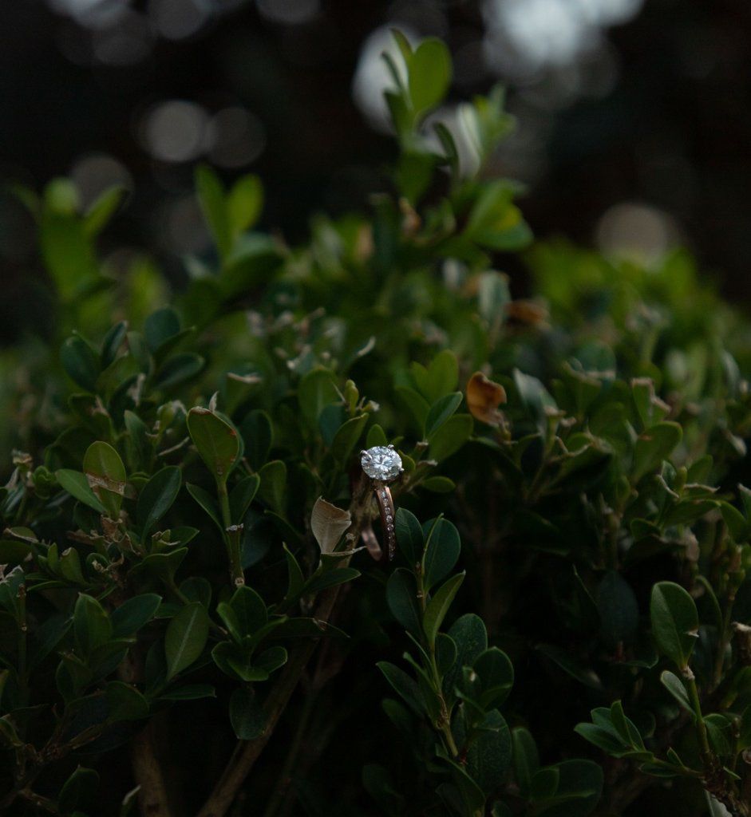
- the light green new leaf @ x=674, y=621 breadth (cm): 0.9
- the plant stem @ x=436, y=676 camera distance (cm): 23.5
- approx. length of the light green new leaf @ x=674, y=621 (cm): 1.7
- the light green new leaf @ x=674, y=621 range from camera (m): 0.245
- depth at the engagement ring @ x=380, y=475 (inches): 9.4
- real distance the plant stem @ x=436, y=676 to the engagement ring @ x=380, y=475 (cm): 3.8
